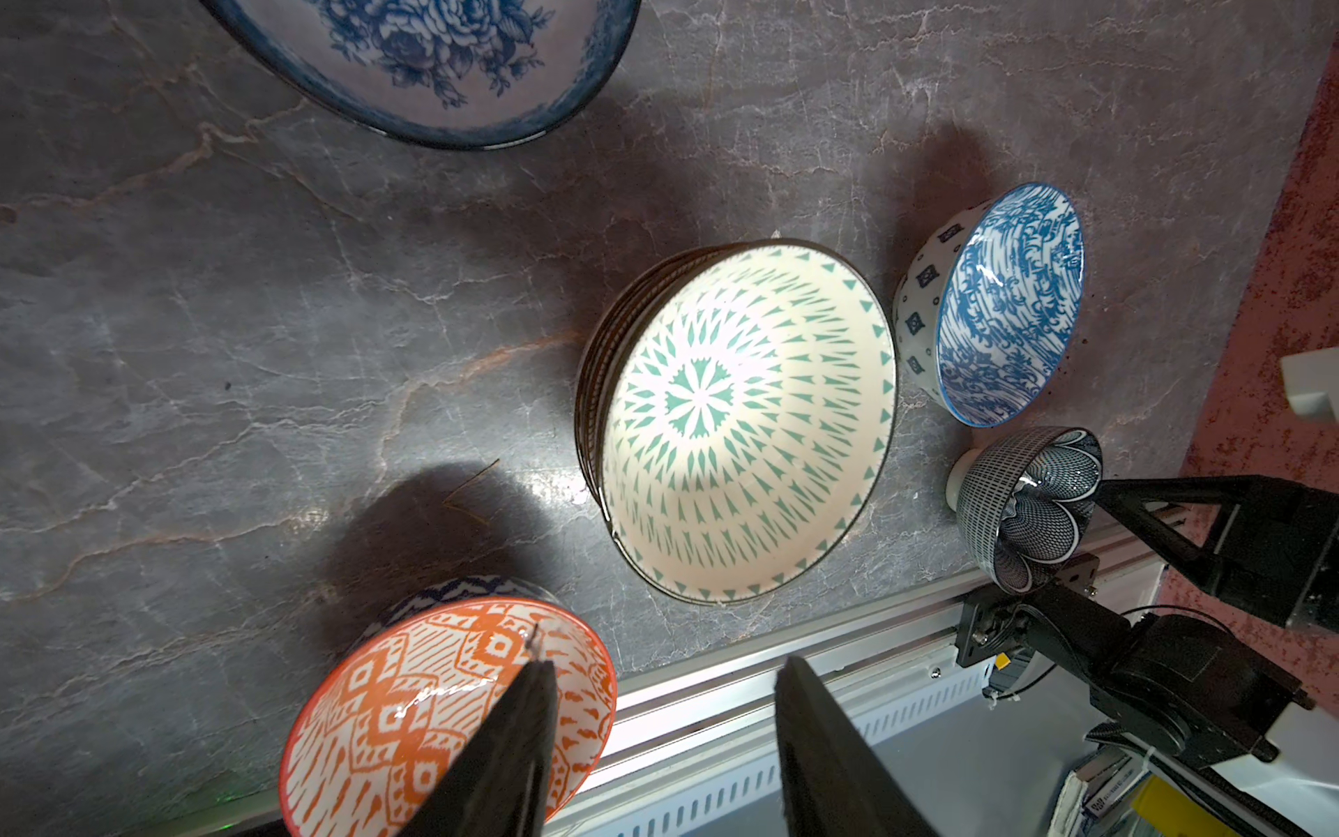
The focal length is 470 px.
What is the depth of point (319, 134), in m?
0.159
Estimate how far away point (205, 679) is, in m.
0.187
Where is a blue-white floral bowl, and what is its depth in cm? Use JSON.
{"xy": [992, 286], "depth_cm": 29.2}
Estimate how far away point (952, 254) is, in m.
0.222
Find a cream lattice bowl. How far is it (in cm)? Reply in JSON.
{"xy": [732, 448], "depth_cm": 20.8}
